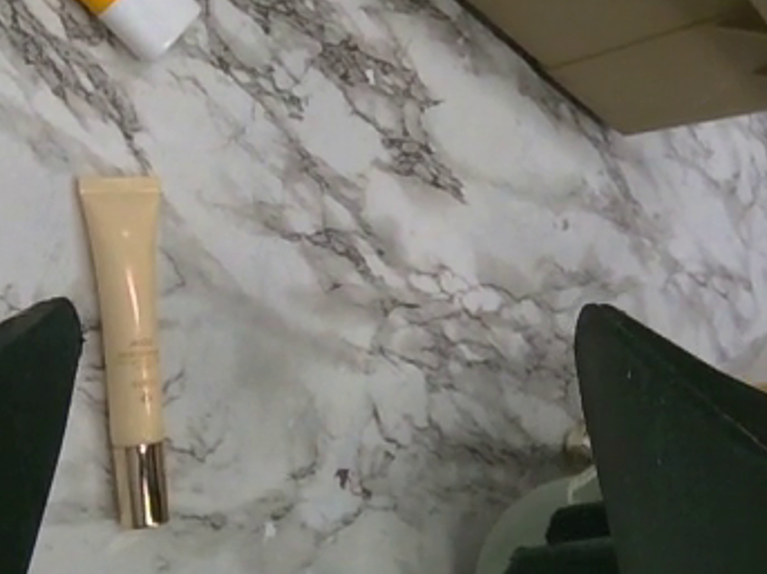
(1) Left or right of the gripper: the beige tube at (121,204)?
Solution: left
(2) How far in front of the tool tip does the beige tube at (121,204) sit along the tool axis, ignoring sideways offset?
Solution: 12.8 centimetres
